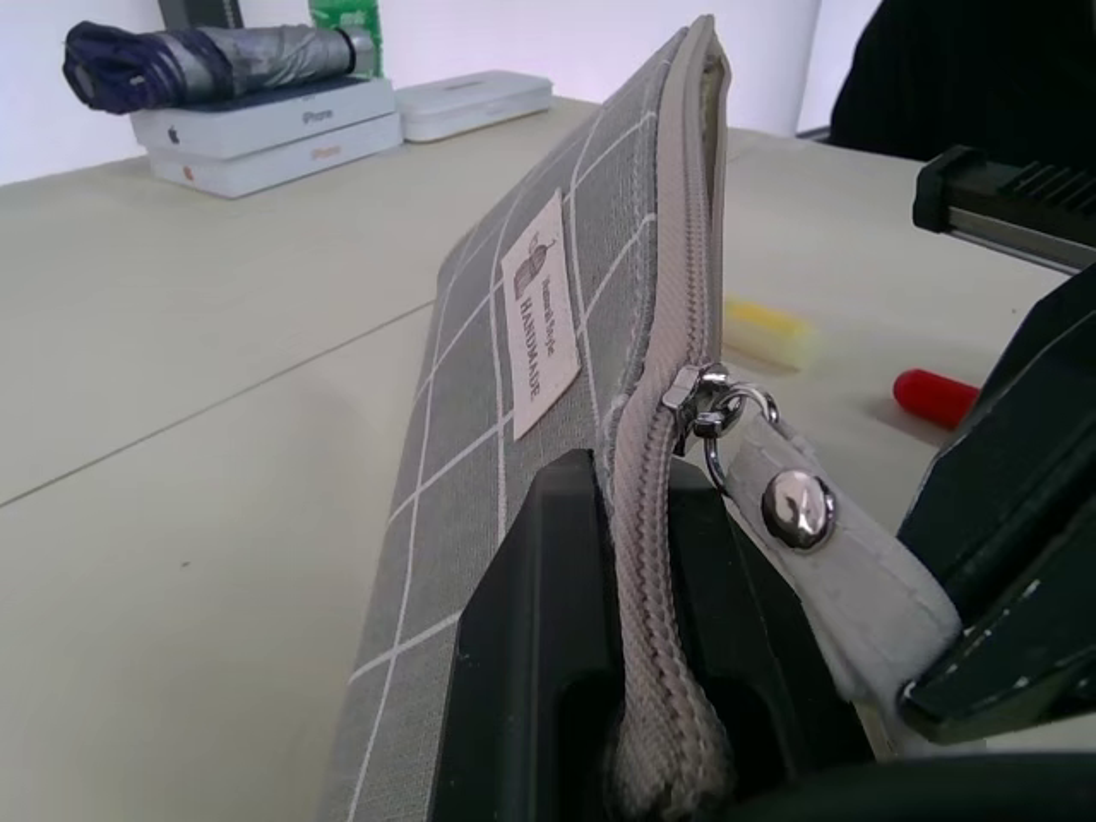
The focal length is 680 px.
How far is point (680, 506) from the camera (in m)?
0.072
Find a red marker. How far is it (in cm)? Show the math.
Location: (934, 399)
Edges: (923, 420), (941, 376)
Size in pixels = √((941 − 923)² + (420 − 376)²) = 48 px
Actual size ≈ 1.8 cm
Distance = focal length × actual size / size in pixels = 680 × 1.8 / 48 = 25.5 cm
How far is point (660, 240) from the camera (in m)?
0.107
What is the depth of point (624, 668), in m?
0.059
